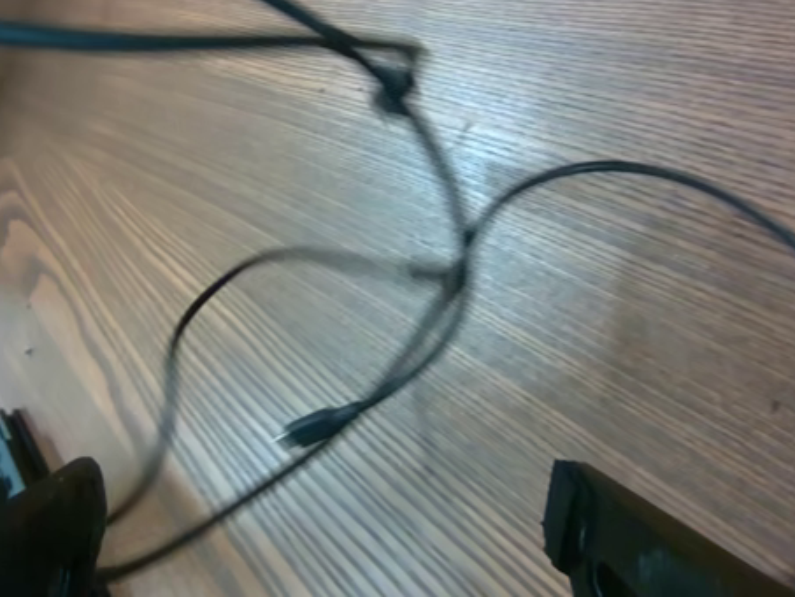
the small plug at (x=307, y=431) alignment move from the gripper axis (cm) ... left: 1.5, down: 12.3
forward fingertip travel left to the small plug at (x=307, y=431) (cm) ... 16.4
